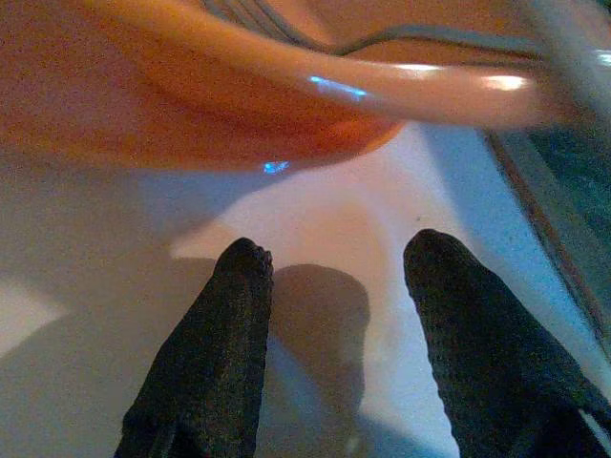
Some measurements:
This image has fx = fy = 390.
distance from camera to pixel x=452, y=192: 15.0 centimetres
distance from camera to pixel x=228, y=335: 6.7 centimetres
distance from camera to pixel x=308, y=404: 9.3 centimetres
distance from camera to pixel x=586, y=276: 14.1 centimetres
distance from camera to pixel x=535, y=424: 5.5 centimetres
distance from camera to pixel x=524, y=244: 14.5 centimetres
